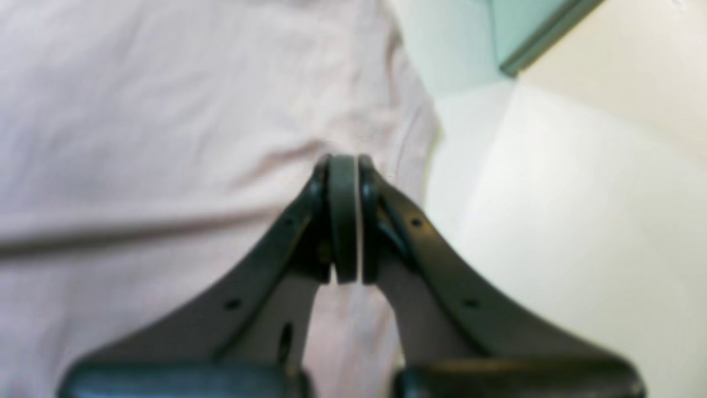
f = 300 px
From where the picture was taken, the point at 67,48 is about 19.6 cm away.
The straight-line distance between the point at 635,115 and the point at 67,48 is 51.9 cm.
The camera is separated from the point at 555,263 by 25.1 cm.
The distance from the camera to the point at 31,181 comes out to 17.2 cm.
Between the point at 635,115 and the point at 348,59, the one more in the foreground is the point at 348,59.
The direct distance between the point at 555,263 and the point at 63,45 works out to 39.5 cm.
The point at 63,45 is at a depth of 19.6 cm.
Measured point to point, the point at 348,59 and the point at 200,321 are 23.7 cm apart.
